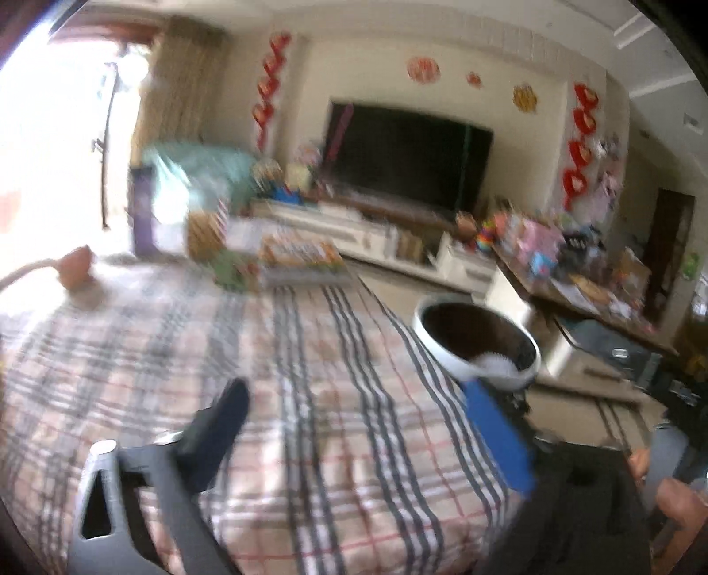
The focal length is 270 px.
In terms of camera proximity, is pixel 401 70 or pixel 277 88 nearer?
pixel 401 70

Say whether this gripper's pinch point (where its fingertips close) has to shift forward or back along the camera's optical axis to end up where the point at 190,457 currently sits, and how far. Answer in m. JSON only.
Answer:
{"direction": "back", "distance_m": 0.073}

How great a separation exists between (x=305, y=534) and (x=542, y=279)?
3.949ft

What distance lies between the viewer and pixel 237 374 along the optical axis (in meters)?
0.27

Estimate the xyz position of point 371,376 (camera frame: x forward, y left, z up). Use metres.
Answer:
(0.301, -0.015, -0.081)

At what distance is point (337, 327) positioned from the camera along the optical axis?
367 mm

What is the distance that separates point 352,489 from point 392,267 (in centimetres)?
170.8

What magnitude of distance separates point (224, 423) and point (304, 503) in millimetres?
135

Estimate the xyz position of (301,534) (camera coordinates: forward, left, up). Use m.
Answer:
(0.139, 0.040, -0.162)

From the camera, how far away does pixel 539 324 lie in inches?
40.77

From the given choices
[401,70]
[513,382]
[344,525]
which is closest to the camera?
[344,525]

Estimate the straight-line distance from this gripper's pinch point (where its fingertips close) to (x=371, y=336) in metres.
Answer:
0.23

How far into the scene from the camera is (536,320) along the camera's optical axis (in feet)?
3.38

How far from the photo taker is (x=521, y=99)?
1339 mm

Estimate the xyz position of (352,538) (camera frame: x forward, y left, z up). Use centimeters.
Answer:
(14.2, 0.4, -16.7)

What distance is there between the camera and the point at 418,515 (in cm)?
16.4

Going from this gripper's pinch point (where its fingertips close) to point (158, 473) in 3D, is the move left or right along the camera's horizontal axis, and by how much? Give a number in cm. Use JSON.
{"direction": "left", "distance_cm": 5.1}

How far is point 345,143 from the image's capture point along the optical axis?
5.600ft

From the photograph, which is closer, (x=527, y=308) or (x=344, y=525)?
(x=344, y=525)

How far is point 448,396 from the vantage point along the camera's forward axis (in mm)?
280

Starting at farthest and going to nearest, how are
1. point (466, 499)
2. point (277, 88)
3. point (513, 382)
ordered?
point (277, 88), point (513, 382), point (466, 499)

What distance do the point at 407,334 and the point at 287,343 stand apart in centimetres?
15.7

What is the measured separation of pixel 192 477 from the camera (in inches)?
2.20

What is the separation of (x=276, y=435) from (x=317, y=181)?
6.601ft

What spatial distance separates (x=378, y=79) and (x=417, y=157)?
789 millimetres

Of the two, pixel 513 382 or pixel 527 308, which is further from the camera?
pixel 527 308

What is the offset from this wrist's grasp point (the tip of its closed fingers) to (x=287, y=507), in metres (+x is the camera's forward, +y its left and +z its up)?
(0.026, 0.051, -0.115)
